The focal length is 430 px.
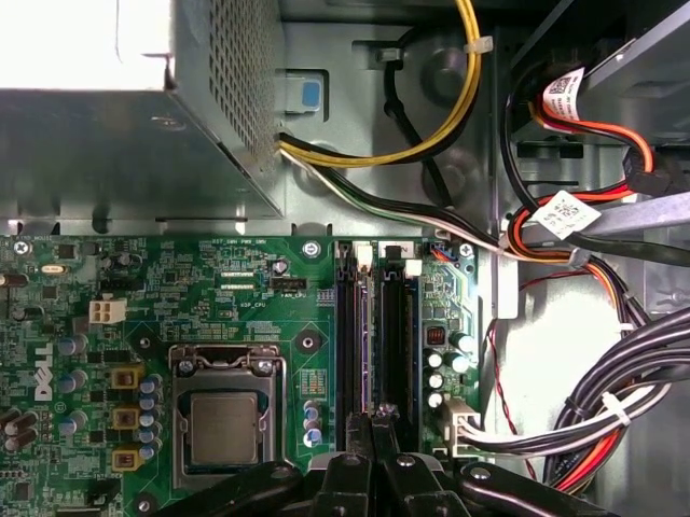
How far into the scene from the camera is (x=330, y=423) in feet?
0.652

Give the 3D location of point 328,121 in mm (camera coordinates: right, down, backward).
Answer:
(-8, -71, -212)

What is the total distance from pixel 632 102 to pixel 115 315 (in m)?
0.227

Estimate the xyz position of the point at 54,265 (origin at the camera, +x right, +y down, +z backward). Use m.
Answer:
(-0.133, 0.001, -0.195)

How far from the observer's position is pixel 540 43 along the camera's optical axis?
0.178 meters

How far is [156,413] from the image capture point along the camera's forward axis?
193 millimetres

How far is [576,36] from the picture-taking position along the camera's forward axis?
151 mm

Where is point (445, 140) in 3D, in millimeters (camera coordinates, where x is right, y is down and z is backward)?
(38, -46, -158)

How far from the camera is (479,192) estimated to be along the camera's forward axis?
8.38 inches

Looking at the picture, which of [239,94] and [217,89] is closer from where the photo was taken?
[217,89]

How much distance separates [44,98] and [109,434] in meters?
0.180

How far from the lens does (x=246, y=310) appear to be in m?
0.198

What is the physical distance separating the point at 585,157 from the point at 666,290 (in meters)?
0.082

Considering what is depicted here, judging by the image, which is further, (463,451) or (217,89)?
(463,451)

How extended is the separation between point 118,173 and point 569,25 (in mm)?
163

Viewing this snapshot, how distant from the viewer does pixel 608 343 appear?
0.220 meters

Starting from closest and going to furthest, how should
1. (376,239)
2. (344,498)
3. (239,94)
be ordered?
(344,498)
(239,94)
(376,239)

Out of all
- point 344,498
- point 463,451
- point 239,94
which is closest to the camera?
point 344,498

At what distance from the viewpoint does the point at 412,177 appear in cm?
21.2

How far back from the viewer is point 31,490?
0.192 meters

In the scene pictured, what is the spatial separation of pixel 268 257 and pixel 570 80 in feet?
0.455

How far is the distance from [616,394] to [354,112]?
16.5cm

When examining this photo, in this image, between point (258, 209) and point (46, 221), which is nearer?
point (258, 209)
